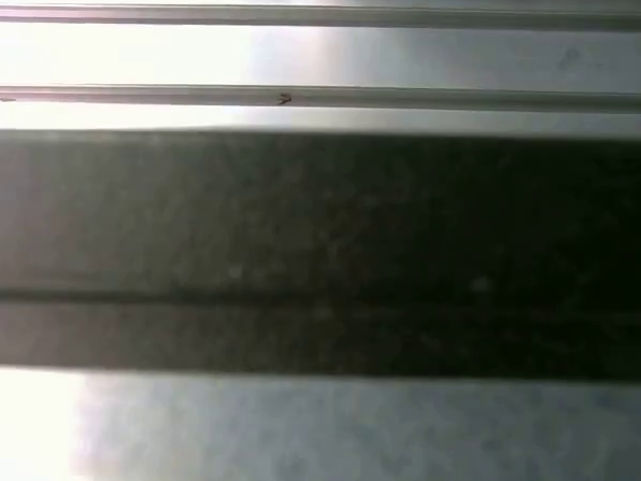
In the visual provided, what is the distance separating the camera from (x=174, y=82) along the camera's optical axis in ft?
0.661

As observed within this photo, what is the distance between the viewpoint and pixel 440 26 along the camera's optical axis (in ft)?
0.658

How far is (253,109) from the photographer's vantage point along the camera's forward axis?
200 millimetres

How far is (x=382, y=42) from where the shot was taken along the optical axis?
200 millimetres

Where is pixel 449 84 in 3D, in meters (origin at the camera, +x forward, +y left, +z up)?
(0.198, -0.060, 0.073)

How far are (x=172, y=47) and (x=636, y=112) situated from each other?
0.220m

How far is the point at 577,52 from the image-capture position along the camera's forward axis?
0.646ft

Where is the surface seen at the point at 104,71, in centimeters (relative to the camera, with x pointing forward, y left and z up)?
(20.3, 10.3, 8.1)

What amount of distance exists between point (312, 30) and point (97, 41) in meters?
0.104

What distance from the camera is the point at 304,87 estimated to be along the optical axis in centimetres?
20.0

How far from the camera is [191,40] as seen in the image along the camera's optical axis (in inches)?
8.00

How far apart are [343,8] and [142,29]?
9.7 cm

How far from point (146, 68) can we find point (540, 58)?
186 millimetres

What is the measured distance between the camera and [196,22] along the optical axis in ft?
0.670

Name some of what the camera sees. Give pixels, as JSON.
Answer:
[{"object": "dark case wall", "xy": [327, 245]}]
